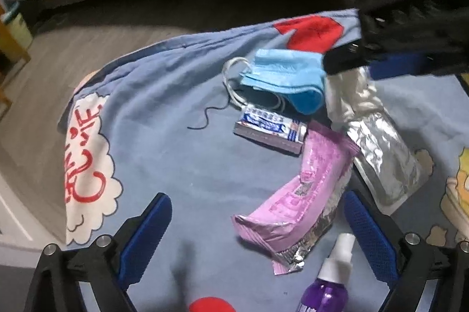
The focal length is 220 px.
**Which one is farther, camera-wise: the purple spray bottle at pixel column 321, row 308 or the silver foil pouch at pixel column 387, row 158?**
The silver foil pouch.

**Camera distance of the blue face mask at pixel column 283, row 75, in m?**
0.183 metres.

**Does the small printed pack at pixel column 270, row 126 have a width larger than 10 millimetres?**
Yes.

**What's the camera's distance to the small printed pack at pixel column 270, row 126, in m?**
0.179 metres.

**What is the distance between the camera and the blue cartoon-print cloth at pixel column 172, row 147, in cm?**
17.4 centimetres.

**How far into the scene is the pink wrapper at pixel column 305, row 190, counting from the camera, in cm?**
15.2 centimetres.

